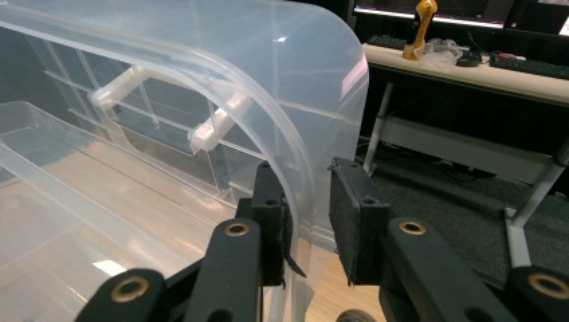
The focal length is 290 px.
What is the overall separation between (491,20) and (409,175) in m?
0.85

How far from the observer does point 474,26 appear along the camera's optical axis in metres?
1.12

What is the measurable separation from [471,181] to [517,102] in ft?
3.54

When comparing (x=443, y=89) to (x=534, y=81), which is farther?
(x=534, y=81)

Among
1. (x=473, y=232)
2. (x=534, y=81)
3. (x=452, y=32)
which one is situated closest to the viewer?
(x=534, y=81)

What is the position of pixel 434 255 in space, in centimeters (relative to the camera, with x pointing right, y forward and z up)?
(3.2, 6.2, -2.0)

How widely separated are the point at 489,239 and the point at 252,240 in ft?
5.22

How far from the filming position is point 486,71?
0.95 m

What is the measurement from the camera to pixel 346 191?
0.281ft

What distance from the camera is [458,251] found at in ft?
4.05

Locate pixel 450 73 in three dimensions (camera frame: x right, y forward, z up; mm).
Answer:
(517, 895, 275)

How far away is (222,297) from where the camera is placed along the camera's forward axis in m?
0.05

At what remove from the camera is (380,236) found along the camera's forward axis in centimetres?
7.7

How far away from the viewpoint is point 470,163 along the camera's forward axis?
1372 millimetres

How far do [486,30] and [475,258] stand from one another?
923mm

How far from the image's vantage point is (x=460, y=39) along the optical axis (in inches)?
45.86

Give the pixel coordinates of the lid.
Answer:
[269, 61]

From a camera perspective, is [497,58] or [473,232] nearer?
[497,58]
